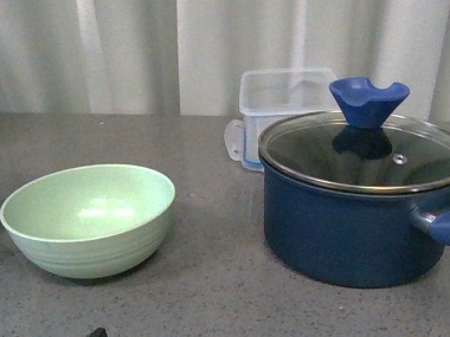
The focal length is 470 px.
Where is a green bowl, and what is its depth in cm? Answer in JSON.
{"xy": [88, 221], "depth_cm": 43.2}
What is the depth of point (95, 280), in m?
0.377
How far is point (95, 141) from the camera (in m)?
0.656
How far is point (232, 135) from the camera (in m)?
0.652
